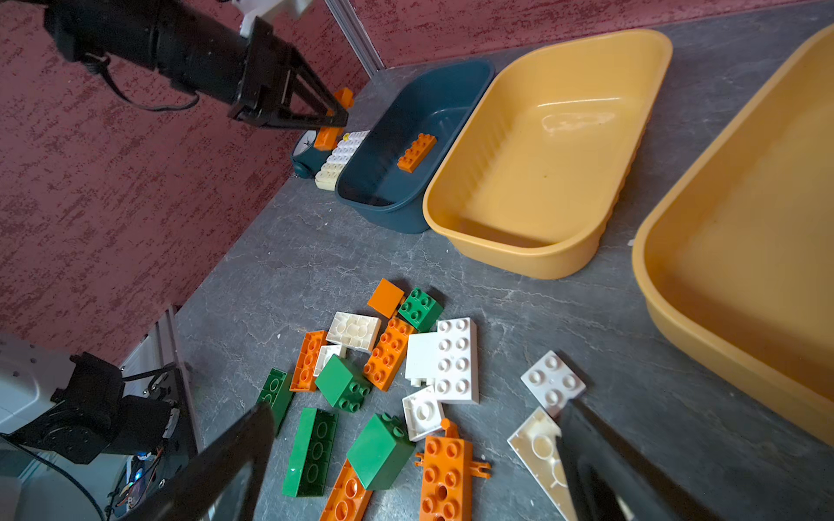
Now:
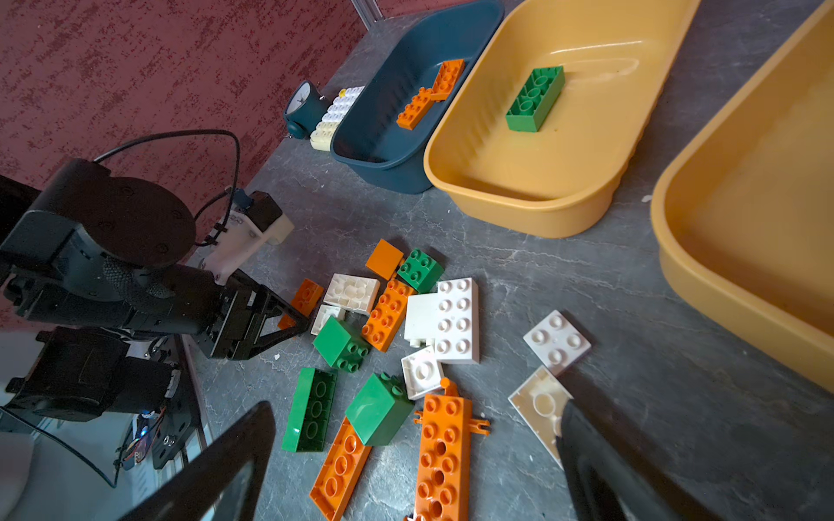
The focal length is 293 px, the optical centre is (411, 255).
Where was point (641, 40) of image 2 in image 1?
[620, 96]
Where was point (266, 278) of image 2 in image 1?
[269, 314]
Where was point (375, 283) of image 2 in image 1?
[377, 321]
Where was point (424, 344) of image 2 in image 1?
[424, 384]
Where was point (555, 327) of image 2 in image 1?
[551, 368]
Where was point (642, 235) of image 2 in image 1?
[629, 278]
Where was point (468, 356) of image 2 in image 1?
[468, 396]
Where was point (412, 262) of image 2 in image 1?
[412, 301]
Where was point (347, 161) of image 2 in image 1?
[350, 203]
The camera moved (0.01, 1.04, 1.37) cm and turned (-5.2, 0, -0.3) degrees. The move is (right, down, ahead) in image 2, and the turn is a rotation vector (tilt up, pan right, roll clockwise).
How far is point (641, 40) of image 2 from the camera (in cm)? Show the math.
Same point in image 1: (620, 96)
Lens distortion: small, but non-square pixels can throw off triangulation
Depth by eye ~ 28.3 cm
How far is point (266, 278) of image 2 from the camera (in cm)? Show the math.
Same point in image 1: (269, 314)
Lens distortion: small
Corrected for the turn = (269, 314) rotated by (5.2, 0, 0.3) degrees = (271, 286)
Disparity in y = 286 - 278 = 8 px, too small to triangulate
Depth by eye ~ 43.9 cm
